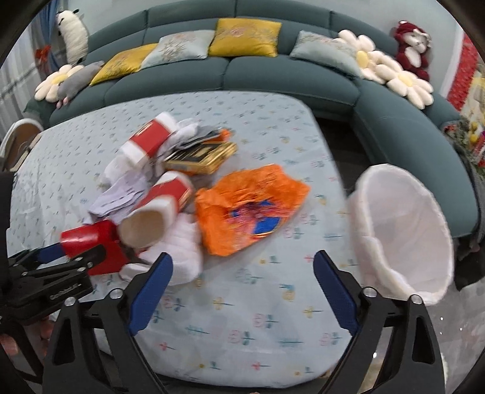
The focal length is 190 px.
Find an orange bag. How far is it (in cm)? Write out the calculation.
Pixel: (248, 204)
Endpoints: (233, 172), (267, 235)
Span in pixels = √((267 - 233)² + (235 - 172)²) = 72 px
Actual span ≈ 9.0 cm
Distance = focal length · actual span / span in pixels = 190 · 9.0 / 72 = 23.8 cm
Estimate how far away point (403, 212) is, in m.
0.295
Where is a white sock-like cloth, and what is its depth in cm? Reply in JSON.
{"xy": [181, 241], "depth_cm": 18.0}
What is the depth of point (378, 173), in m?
0.254
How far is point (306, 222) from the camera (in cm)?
22.9
